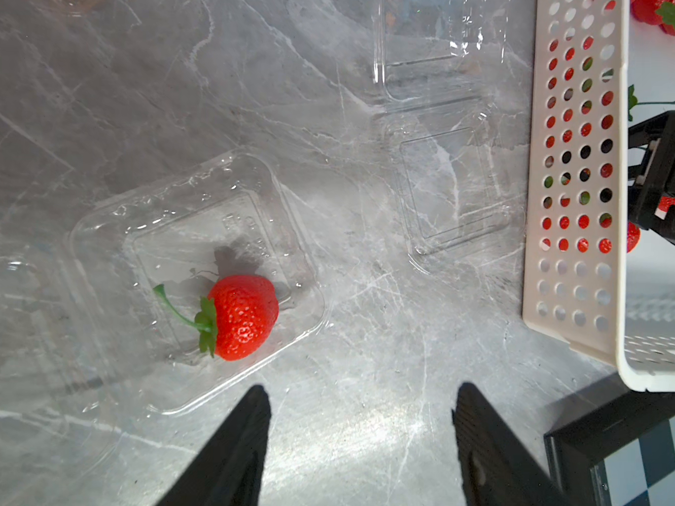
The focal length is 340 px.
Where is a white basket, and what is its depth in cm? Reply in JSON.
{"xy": [650, 309], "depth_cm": 31.7}
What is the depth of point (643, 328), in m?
0.309
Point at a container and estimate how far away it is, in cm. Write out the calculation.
Position in the image: (204, 226)
Edges: (153, 184), (239, 378)
Size in the image = sqrt((239 - 153)^2 + (378 - 184)^2) = 212 px
Actual size ≈ 11.7 cm
Depth = focal length * actual size / size in the image = 340 * 11.7 / 212 = 18.8 cm
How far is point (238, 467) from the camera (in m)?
0.065
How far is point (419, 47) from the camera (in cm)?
25.7
